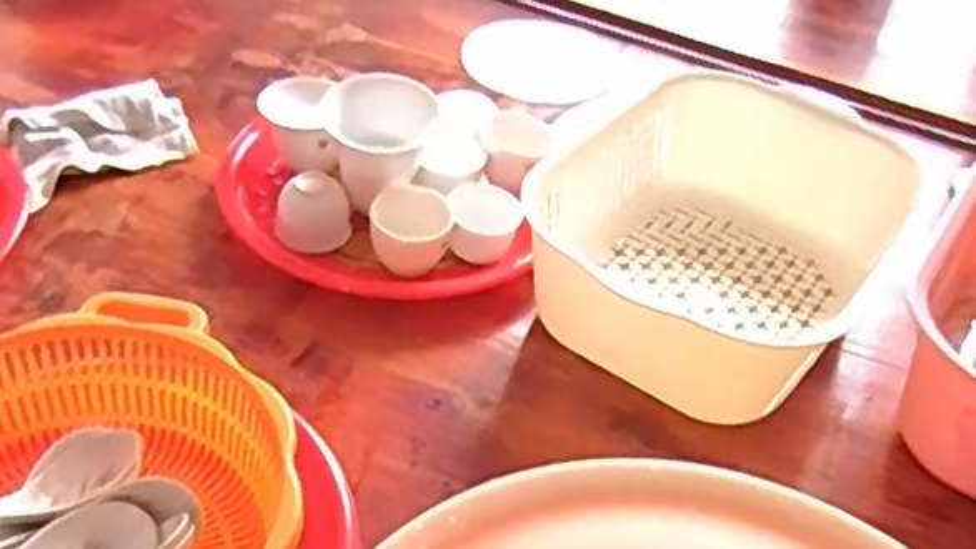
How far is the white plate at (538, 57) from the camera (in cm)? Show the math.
Endpoints: (459, 49), (614, 75)
Real size ≈ 15.2 cm
Size in pixels = √((614 - 459)² + (75 - 49)²) = 157 px
Focal length ≈ 1010 px
Distance = focal length · real size / size in pixels = 1010 · 15.2 / 157 = 97.8 cm
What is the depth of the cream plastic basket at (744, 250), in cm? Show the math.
Endpoints: (554, 146), (856, 319)
Real size ≈ 25.2 cm
Size in pixels = √((856 - 554)² + (319 - 146)²) = 348 px
Distance = focal length · real size / size in pixels = 1010 · 25.2 / 348 = 73.1 cm
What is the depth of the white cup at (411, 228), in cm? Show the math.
Endpoints: (405, 180), (405, 277)
Real size ≈ 6.9 cm
Size in pixels = 277 - 180 = 97 px
Distance = focal length · real size / size in pixels = 1010 · 6.9 / 97 = 71.8 cm
